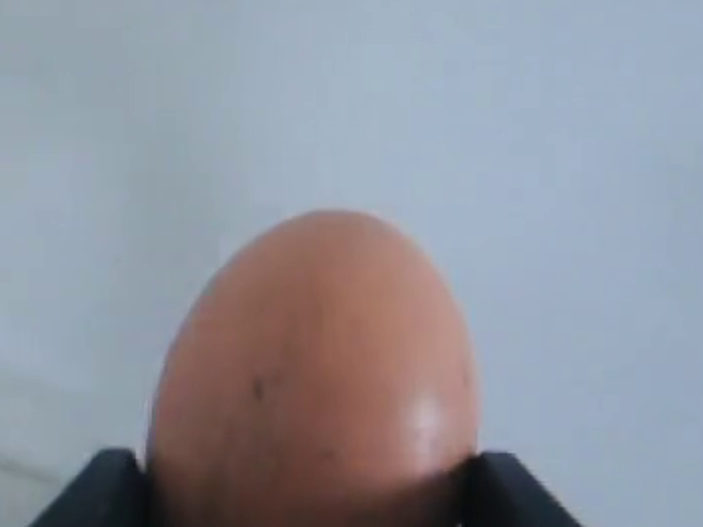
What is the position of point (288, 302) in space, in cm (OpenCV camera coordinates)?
(-0.7, 0.4, 11.1)

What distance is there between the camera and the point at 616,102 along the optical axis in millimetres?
410

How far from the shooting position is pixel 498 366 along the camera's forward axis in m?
0.47

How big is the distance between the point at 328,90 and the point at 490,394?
0.538 feet

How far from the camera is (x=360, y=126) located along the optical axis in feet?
1.41

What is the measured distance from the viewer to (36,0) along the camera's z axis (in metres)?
0.43

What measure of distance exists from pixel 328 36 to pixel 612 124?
0.12 m

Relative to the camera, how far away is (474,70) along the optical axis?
413mm

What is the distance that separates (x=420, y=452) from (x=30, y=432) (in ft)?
1.51

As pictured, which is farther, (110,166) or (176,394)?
(110,166)

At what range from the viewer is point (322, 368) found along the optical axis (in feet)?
0.35

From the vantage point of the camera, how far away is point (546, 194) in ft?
1.41

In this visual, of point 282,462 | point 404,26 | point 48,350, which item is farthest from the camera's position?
point 48,350

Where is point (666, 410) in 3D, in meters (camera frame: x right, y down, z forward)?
(0.145, 0.068, 0.462)

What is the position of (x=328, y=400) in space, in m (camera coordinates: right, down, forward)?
(-0.002, 0.015, 0.105)

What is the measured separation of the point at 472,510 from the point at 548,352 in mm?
353

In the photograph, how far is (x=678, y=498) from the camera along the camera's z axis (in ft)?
1.57

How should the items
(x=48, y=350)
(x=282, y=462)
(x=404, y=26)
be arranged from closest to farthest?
(x=282, y=462) < (x=404, y=26) < (x=48, y=350)

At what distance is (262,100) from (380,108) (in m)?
0.05

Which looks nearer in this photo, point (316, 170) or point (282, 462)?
point (282, 462)

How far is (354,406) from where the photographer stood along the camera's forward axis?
4.13 inches

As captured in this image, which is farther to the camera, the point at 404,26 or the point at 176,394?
the point at 404,26

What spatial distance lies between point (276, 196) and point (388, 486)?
350 millimetres
